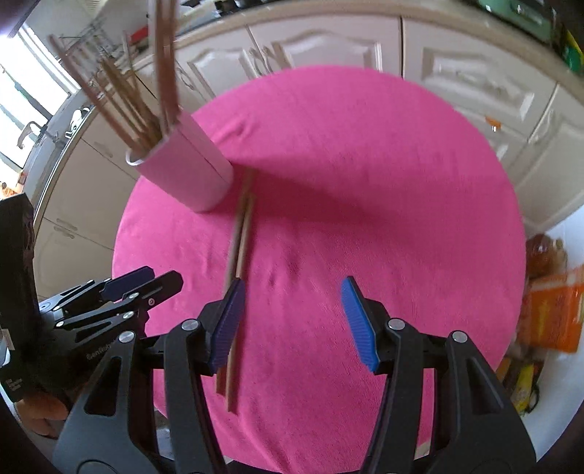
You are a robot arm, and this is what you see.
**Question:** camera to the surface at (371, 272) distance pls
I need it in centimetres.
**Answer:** It's roughly 18.3 cm from the lens.

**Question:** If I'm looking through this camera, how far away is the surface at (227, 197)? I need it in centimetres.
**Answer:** It's about 25.6 cm away.

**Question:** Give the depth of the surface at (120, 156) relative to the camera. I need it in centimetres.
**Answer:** Approximately 87.6 cm.

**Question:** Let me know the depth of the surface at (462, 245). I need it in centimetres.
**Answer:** Its depth is about 16.5 cm.

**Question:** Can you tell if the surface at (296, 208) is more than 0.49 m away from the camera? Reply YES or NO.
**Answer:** NO

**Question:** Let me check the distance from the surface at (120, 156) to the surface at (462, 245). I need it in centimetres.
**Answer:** 133.0 cm or so.

